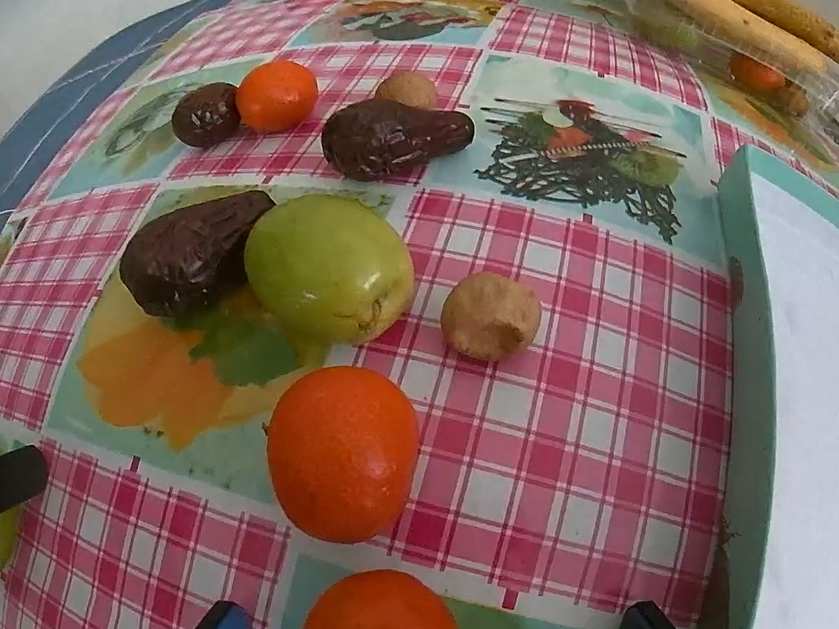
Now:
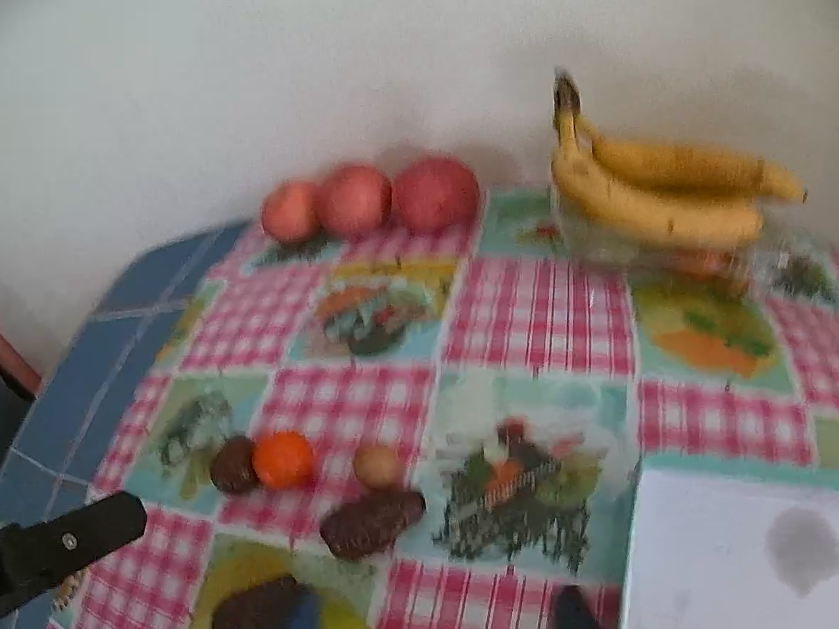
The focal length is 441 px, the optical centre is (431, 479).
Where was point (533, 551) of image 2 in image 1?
[614, 208]
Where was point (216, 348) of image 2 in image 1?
[199, 54]
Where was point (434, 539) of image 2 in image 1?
[479, 173]
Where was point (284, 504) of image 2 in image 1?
[264, 147]
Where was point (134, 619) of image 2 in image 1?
[25, 327]
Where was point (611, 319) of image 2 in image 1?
[676, 71]
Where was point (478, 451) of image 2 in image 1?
[536, 114]
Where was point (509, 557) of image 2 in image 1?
[584, 206]
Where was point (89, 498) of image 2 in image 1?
[8, 224]
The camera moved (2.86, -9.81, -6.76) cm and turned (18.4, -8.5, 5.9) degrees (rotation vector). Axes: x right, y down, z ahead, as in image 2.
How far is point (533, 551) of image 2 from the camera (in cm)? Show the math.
Match in image 1: (614, 208)
Lens distortion: too large to triangulate
Depth by eye ≈ 21.1 cm
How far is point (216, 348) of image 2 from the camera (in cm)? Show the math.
Match in image 1: (199, 54)
Lens distortion: too large to triangulate
Depth by eye ≈ 33.4 cm
